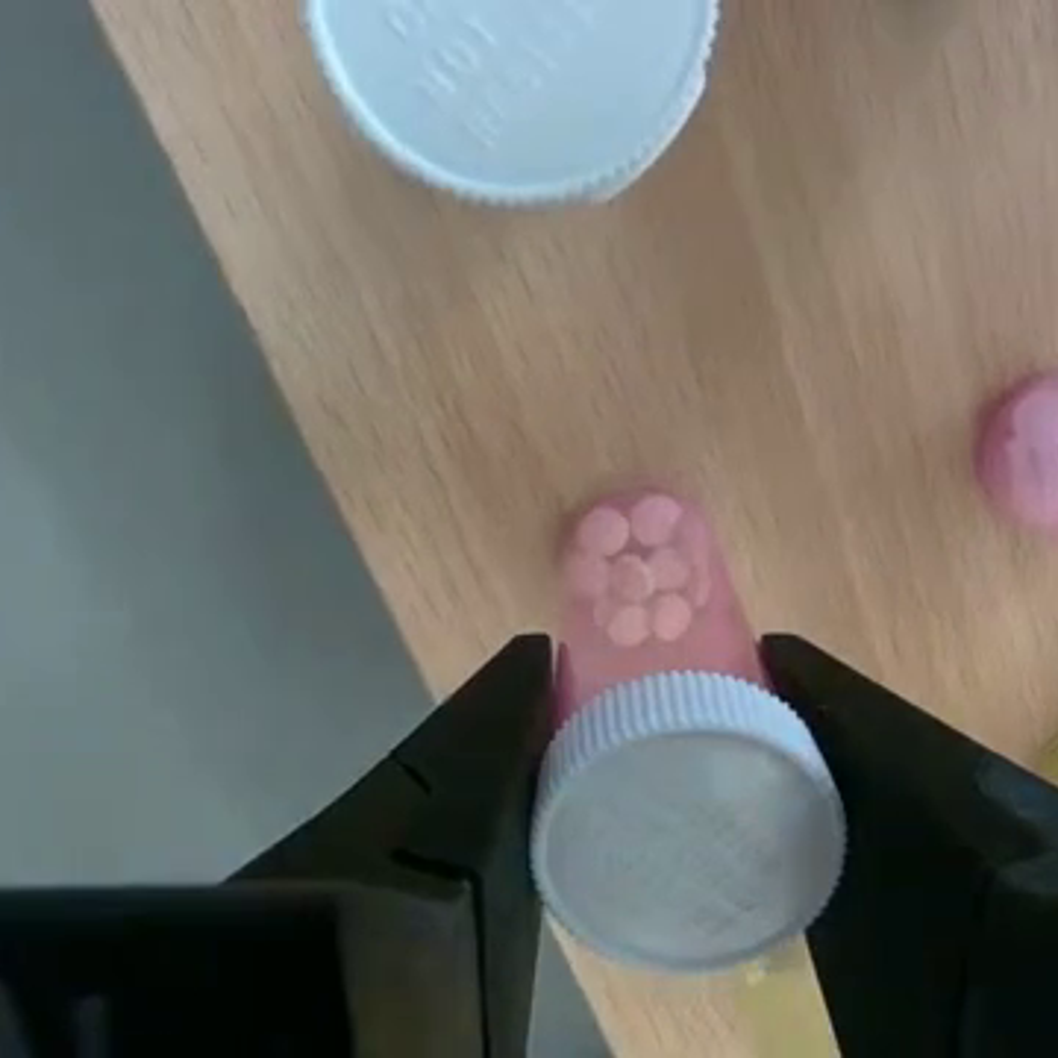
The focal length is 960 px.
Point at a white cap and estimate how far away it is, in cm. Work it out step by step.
Pixel: (689, 841)
Opposite edges: (536, 822), (841, 822)
Span in the image = 841 − 536 = 305 px
Physical span ≈ 2.5 cm
Distance = focal length × physical span ÷ span in the image = 960 × 2.5 ÷ 305 = 7.9 cm
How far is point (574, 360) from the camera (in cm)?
12.9
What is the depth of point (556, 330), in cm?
12.7
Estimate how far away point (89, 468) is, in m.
0.168
